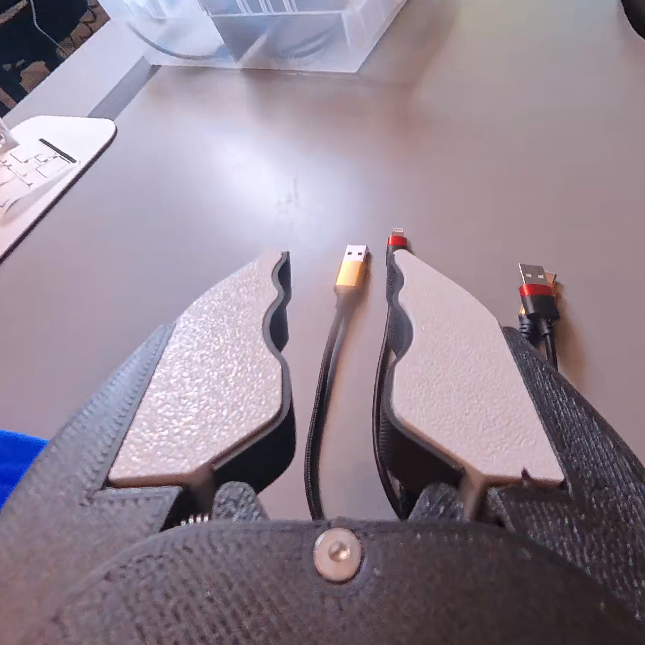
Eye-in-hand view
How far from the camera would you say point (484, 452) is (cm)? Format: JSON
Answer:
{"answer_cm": 6.8}
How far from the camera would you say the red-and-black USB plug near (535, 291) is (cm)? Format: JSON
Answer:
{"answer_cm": 17.1}
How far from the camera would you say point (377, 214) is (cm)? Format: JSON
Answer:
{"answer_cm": 23.6}
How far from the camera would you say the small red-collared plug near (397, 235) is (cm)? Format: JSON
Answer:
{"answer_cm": 21.6}
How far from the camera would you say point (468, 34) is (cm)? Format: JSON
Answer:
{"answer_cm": 29.1}
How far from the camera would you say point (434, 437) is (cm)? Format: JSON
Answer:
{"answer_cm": 7.0}
